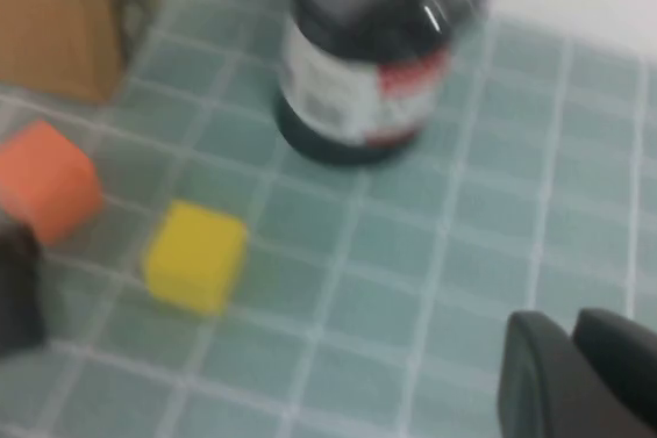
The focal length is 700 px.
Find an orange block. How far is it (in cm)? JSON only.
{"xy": [42, 179], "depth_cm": 37.2}
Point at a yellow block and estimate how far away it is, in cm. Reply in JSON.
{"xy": [198, 272], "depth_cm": 34.0}
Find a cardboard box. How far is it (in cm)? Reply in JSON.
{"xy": [50, 19], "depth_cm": 40.8}
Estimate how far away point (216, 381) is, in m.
0.346
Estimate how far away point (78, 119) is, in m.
0.464
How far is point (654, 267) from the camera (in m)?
0.413
